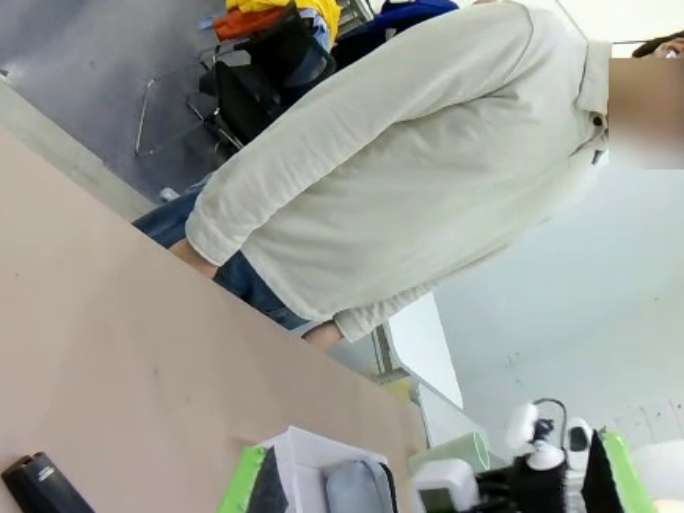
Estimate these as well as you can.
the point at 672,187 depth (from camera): 2.50 m
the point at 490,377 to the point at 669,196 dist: 1.44 m
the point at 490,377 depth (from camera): 3.17 m
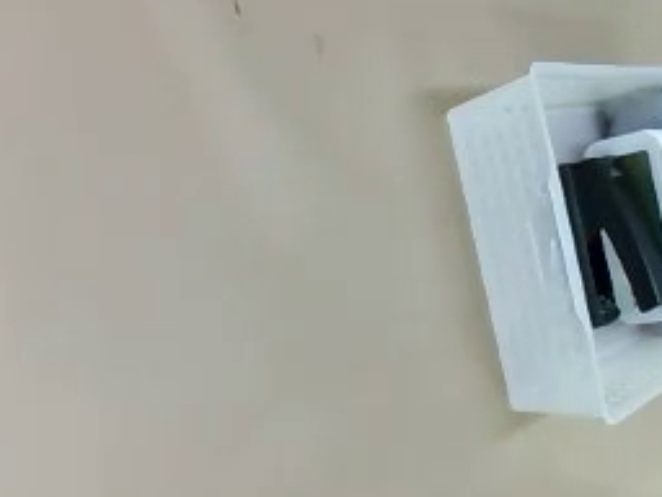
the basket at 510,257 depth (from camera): 0.55 m
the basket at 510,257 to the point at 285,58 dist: 0.18 m
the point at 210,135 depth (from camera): 0.45 m
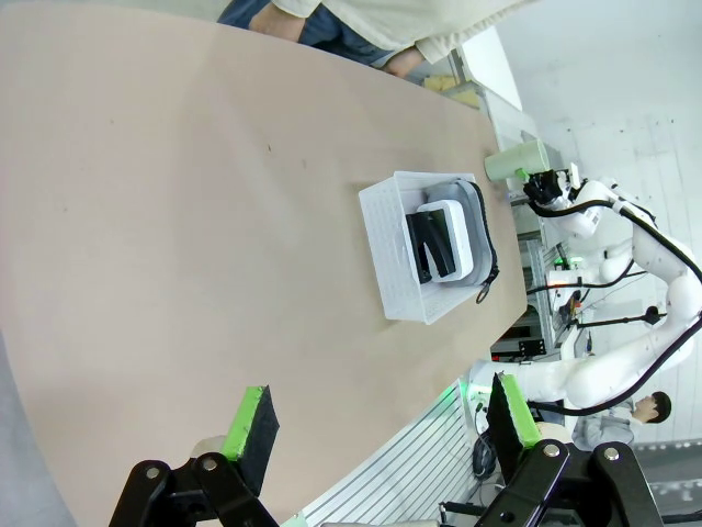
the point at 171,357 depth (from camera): 0.33 m
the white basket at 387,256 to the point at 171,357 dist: 0.32 m
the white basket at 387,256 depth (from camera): 0.55 m
